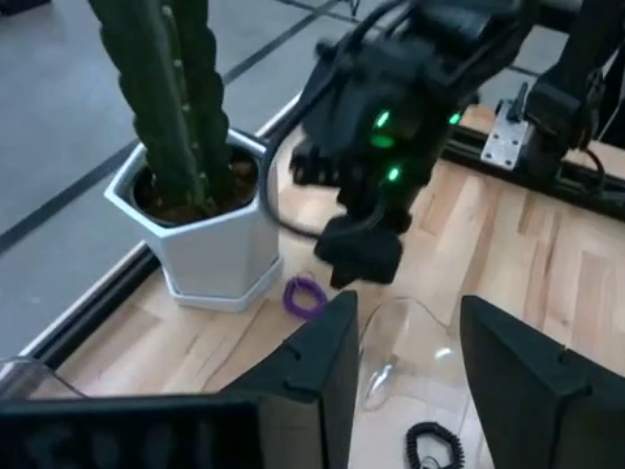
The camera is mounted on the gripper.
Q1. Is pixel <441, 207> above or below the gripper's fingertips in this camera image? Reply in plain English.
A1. Pixel <441, 207> appears above the gripper's fingertips in the camera image.

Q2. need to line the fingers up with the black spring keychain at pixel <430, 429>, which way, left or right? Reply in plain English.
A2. That's right.

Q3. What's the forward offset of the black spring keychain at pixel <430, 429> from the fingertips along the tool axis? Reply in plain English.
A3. Estimated 0.203 m.

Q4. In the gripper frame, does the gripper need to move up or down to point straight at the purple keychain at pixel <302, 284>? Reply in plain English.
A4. Move the gripper down.

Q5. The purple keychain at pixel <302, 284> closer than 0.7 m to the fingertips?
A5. yes

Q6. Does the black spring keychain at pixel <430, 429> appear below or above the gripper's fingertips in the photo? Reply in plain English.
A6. The black spring keychain at pixel <430, 429> appears below the gripper's fingertips in the photo.

